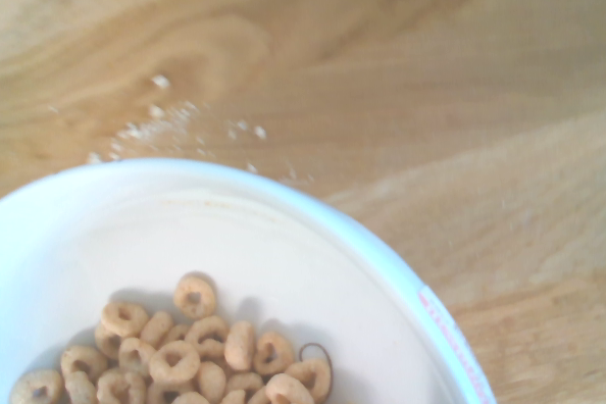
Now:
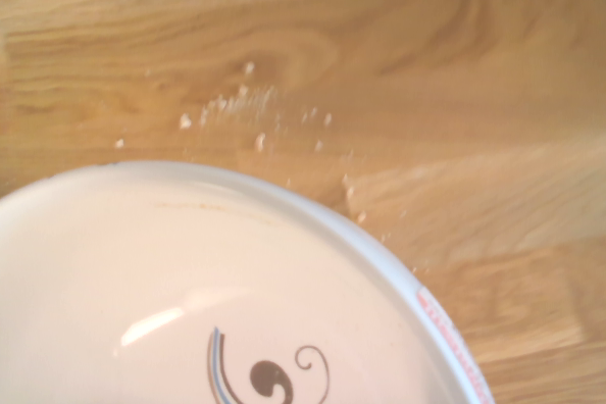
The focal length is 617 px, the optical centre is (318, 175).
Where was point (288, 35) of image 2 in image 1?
[204, 32]
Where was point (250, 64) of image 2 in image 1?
[159, 78]
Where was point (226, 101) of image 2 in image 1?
[138, 129]
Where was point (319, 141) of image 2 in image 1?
[251, 165]
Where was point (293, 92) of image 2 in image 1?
[215, 104]
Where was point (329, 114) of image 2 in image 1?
[259, 127]
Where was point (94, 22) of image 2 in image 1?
out of view
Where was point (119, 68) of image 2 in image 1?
[25, 109]
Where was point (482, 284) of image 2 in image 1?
[482, 336]
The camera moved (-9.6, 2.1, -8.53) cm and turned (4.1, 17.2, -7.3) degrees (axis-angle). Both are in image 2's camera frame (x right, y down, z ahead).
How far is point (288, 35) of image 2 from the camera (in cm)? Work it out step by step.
Same point in image 1: (204, 32)
Lens distortion: small
Without the rotation = (204, 32) rotated by (-4.1, -17.2, 7.3) degrees = (18, 39)
Parallax in x = 18 - 288 = -270 px
Pixels from centre = 18 - 318 = -300 px
Depth = (focal length * move right - pixels from centre * move ahead) / parallax = (617 * (-9.6) - (-300) * (-8.53)) / (-270) = (-5923.2 - 2559) / (-270) = -8482.2 / (-270) = 31.4 cm
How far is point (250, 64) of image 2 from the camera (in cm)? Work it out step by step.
Same point in image 1: (159, 78)
Lens distortion: small
Without the rotation = (159, 78) rotated by (-4.1, -17.2, 7.3) degrees = (-45, 79)
Parallax in x = -45 - 250 = -295 px
Pixels from centre = -45 - 318 = -363 px
Depth = (focal length * move right - pixels from centre * move ahead) / parallax = (617 * (-9.6) - (-363) * (-8.53)) / (-295) = (-5923.2 - 3096.39) / (-295) = -9019.59 / (-295) = 30.6 cm
